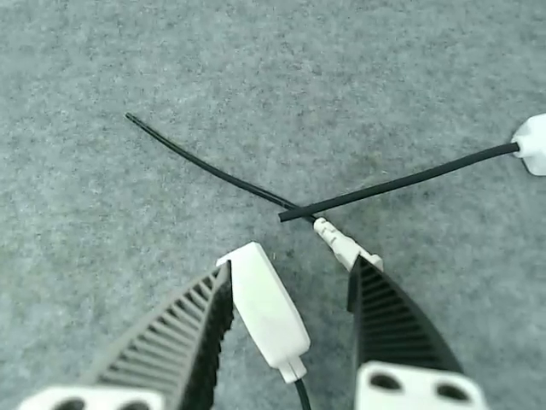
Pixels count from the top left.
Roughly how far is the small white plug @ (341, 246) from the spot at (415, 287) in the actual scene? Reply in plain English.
Estimated: 4.1 centimetres.
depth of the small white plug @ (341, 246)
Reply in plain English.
It's 18.1 centimetres away.
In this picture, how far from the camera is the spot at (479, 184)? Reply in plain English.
I'd say 20.9 centimetres.
